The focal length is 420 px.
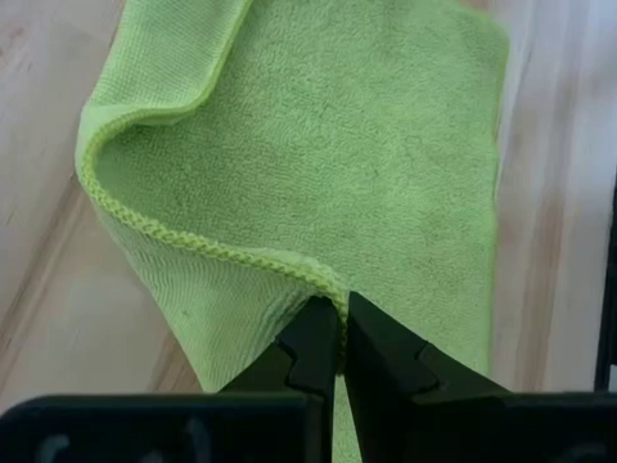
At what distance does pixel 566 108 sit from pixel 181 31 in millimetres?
309

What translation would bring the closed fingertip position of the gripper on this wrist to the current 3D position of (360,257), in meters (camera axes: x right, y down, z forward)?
(0.018, -0.007, 0.097)

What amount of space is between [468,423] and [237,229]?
14.8 cm

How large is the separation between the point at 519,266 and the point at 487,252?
0.05 metres

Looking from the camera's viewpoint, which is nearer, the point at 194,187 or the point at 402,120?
the point at 194,187

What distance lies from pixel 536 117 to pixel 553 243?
3.78 inches

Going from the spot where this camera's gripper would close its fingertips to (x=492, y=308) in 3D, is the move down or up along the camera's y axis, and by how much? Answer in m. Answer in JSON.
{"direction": "down", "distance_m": 0.029}

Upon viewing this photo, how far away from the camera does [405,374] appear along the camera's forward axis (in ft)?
0.21

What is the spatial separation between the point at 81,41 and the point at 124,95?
0.109ft

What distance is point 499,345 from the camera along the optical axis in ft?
0.89

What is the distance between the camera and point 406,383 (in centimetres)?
6.1

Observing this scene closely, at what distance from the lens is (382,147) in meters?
0.23

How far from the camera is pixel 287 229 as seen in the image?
0.622 feet

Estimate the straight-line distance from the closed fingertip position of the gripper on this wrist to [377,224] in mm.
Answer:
113

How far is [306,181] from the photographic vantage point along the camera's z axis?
0.20m

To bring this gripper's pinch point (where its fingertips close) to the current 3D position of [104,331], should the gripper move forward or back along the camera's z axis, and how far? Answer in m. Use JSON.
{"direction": "forward", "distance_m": 0.050}

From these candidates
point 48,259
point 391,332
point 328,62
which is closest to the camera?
point 391,332

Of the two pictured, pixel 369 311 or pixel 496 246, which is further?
pixel 496 246

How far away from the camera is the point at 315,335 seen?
78 millimetres

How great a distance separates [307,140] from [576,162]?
0.26m

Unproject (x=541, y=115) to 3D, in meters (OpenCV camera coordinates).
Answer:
(0.179, -0.089, 0.321)

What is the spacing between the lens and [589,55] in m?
0.37

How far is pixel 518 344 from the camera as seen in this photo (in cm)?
27.9

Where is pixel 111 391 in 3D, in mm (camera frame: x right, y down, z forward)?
(-77, 62, 159)

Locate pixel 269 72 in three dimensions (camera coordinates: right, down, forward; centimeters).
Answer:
(-1.9, -7.7, 20.1)

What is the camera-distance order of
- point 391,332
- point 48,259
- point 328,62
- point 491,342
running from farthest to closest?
1. point 491,342
2. point 328,62
3. point 48,259
4. point 391,332
